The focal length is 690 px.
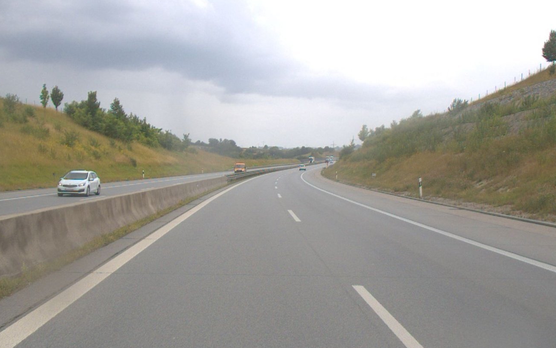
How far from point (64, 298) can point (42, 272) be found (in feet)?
5.95

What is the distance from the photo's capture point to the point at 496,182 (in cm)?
3497

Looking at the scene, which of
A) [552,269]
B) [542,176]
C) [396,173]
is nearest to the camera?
[552,269]

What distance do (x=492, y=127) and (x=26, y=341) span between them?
52.7 m

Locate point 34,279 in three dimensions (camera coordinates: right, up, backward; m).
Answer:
(-3.23, -1.34, -9.17)

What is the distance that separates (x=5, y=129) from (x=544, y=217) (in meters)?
69.3

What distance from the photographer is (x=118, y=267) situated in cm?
1076

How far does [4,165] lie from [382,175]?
1348 inches

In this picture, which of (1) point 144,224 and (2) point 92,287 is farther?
(1) point 144,224

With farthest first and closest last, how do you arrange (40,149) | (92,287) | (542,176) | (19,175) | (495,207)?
(40,149) → (19,175) → (542,176) → (495,207) → (92,287)

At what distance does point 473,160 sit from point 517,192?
479 inches

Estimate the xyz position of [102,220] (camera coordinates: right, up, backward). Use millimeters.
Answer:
(-3925, -988, -15448)

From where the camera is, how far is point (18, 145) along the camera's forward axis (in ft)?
228

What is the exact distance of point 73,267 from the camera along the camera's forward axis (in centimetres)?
1066

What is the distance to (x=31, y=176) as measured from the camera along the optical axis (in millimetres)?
58617

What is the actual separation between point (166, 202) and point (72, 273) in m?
16.3

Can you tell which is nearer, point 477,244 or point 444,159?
point 477,244

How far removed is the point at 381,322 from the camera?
23.4 ft

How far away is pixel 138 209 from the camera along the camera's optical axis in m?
20.3

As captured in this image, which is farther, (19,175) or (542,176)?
(19,175)

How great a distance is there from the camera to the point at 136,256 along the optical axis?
1215 centimetres

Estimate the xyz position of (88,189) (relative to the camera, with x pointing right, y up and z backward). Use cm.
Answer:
(-1162, -88, -4221)

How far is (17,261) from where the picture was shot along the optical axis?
9.64 metres
